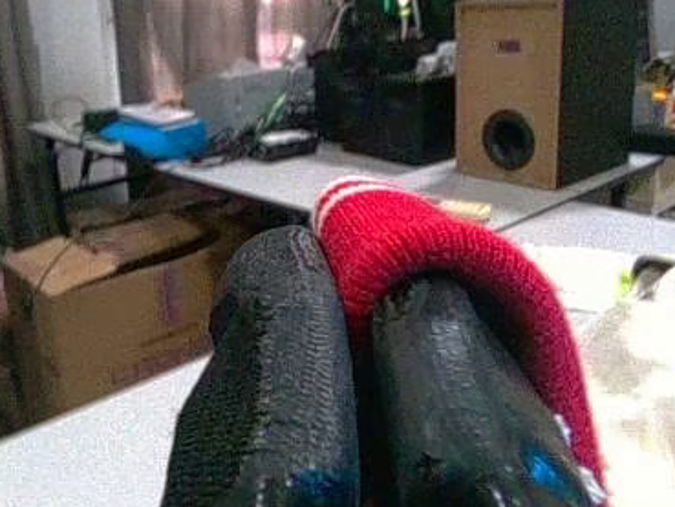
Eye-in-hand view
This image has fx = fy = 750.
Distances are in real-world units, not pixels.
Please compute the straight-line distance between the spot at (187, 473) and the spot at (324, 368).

1.5 cm.

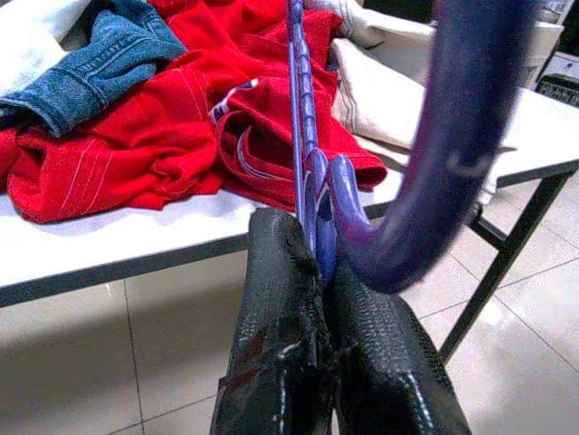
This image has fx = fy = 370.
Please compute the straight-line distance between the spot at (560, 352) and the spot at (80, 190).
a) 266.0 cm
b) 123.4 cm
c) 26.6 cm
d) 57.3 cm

b)

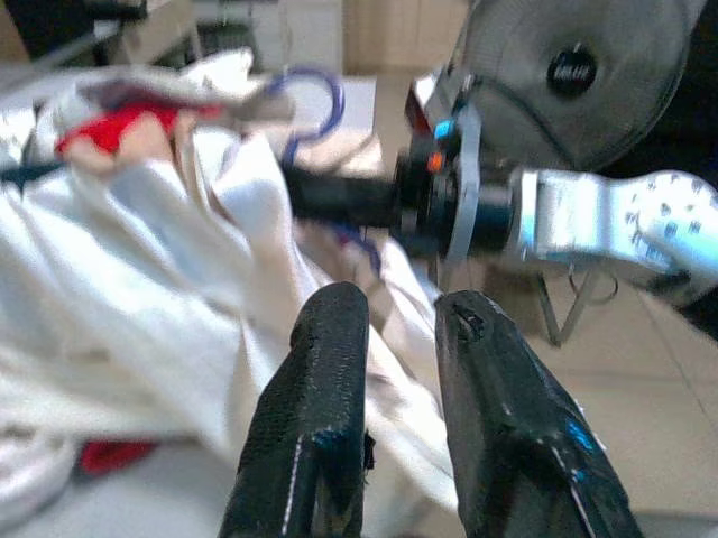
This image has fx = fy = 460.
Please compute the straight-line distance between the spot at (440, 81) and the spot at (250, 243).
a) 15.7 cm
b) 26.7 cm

a)

